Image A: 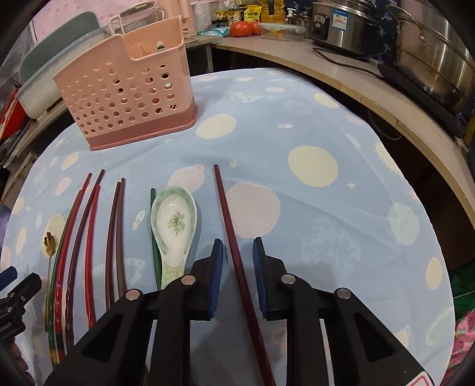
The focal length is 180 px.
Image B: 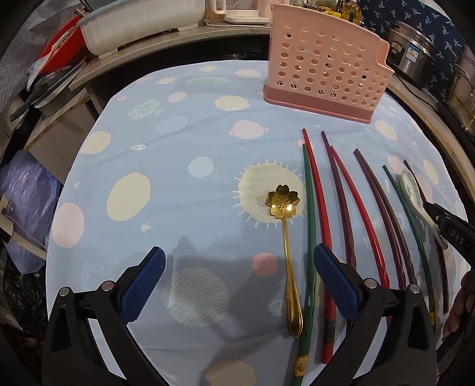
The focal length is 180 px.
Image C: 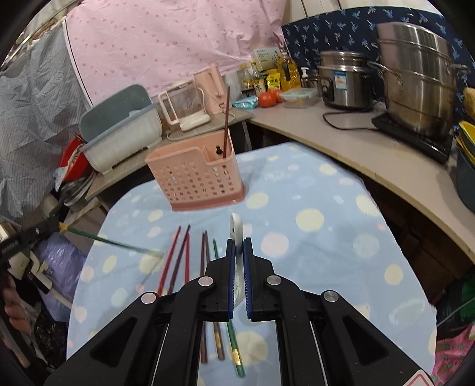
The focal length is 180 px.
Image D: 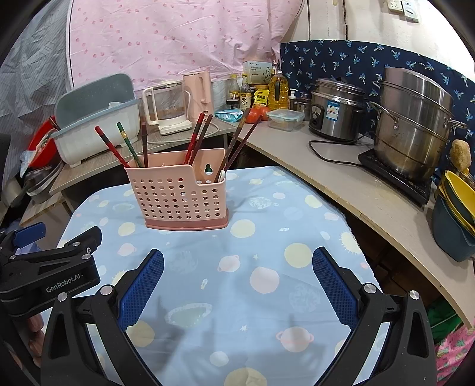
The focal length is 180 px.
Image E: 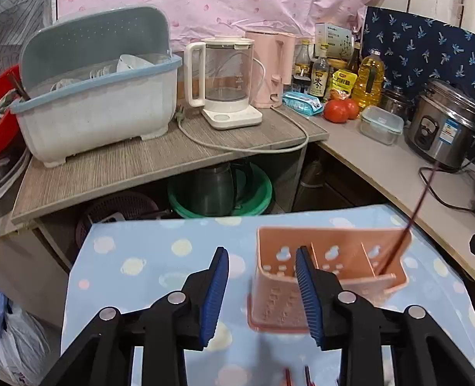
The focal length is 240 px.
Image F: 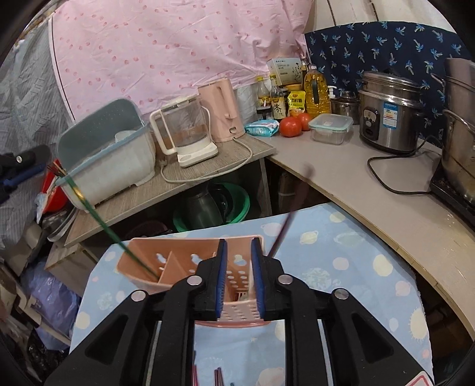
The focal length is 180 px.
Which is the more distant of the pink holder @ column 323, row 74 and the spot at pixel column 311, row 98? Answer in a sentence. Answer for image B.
The spot at pixel column 311, row 98 is further away.

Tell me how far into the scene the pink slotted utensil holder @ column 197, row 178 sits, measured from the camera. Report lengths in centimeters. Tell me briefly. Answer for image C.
37.2 cm or so.

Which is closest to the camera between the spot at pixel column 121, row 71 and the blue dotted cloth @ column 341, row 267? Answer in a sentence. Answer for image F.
The blue dotted cloth @ column 341, row 267 is in front.

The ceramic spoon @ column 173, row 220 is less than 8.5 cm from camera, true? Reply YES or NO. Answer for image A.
NO

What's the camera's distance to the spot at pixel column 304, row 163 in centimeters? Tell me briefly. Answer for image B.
Estimated at 17.8 cm.

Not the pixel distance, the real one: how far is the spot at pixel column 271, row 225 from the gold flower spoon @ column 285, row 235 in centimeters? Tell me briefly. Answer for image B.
Somewhere around 1.4 cm.

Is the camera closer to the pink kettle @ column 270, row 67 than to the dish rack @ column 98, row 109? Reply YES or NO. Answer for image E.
NO

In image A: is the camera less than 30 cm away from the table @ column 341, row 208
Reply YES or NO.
YES

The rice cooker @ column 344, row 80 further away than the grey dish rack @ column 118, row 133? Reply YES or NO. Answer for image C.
NO

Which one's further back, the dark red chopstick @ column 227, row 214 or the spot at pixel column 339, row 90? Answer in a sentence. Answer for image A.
The spot at pixel column 339, row 90 is deeper.

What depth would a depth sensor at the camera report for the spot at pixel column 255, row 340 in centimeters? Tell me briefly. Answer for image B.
Looks like 9.8 cm.

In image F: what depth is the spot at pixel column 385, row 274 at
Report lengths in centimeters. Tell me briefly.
Around 23.0 cm.

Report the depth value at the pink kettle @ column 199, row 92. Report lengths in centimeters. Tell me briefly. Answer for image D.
72.8 cm or so.

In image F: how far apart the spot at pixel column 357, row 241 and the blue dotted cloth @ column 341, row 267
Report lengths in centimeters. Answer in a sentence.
I'd say 7.2 cm.

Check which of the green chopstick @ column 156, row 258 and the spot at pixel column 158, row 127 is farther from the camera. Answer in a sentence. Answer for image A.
The spot at pixel column 158, row 127 sits farther back.

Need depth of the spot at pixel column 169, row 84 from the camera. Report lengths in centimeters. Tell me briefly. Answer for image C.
Roughly 82.3 cm from the viewpoint.

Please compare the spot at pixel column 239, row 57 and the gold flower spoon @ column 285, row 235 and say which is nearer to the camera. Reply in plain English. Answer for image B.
The gold flower spoon @ column 285, row 235, by the look of it.

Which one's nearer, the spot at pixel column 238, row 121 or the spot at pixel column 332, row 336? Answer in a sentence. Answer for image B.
The spot at pixel column 332, row 336 is the nearer one.

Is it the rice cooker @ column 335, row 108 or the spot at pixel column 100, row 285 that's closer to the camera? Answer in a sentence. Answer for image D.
That's the spot at pixel column 100, row 285.

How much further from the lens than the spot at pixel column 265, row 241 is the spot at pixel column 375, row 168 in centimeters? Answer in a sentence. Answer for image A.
The spot at pixel column 375, row 168 sits 3.5 cm further back.

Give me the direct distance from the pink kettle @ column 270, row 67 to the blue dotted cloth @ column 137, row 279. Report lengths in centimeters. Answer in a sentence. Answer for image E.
My estimate is 63.0 cm.

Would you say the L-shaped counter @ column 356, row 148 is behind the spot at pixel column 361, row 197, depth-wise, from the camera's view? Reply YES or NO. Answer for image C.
YES

